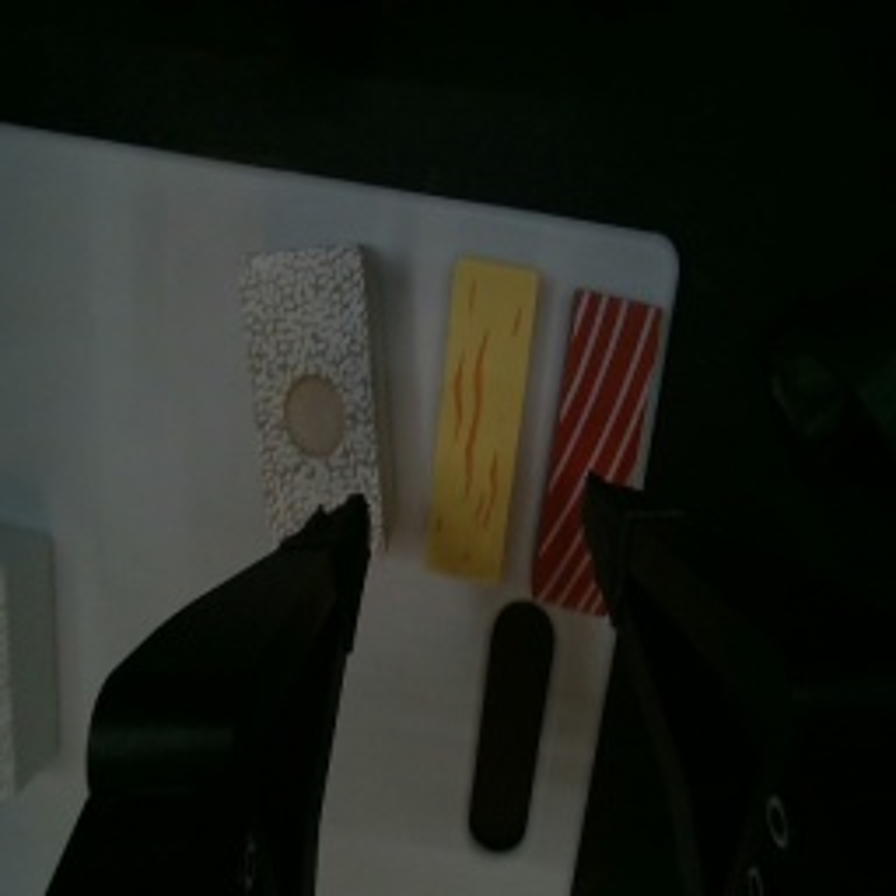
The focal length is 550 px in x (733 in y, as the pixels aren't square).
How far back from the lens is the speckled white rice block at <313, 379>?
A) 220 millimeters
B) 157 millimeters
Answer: B
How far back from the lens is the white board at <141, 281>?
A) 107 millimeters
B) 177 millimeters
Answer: B
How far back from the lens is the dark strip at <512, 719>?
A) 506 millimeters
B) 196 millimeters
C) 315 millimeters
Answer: B
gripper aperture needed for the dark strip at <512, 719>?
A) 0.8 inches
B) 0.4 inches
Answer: A
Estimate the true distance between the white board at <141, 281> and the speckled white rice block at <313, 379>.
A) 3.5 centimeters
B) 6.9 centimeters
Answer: B
